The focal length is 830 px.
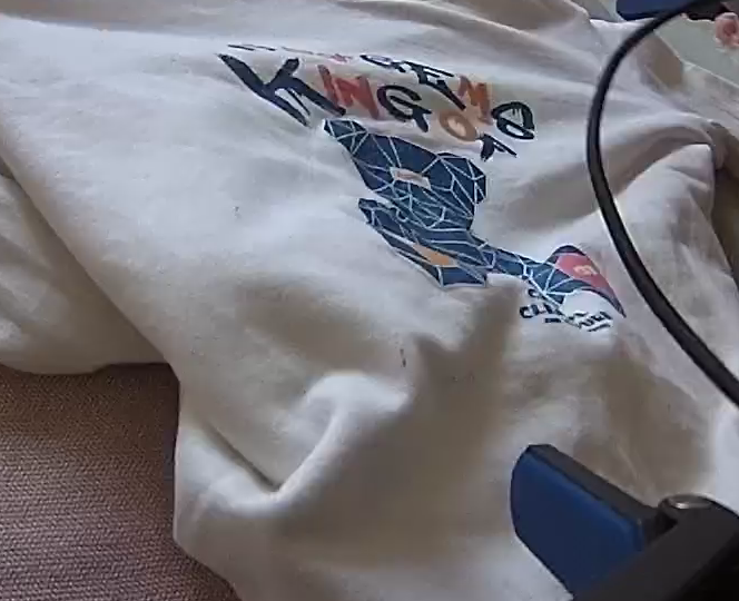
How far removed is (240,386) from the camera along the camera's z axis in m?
0.174

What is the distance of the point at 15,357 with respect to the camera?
7.75 inches

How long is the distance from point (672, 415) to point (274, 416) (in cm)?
12.8

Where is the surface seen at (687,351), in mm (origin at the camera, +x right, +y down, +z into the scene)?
(111, 18, 274)

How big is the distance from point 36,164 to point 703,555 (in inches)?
7.50

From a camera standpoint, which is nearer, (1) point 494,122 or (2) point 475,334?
(2) point 475,334

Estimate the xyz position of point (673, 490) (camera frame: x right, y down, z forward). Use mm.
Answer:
(87, 54, 221)

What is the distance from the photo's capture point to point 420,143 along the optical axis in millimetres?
329

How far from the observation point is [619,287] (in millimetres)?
283

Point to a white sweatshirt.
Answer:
[254, 195]

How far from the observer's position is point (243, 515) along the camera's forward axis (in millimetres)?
156

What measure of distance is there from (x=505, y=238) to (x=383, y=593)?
17.8 cm

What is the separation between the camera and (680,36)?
0.560 metres

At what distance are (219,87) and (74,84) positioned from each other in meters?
0.054

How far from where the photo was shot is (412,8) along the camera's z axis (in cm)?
40.3

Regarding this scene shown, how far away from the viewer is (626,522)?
0.350ft

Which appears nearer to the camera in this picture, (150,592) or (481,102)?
(150,592)

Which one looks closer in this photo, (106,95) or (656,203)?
(106,95)

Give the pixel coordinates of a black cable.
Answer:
(643, 284)
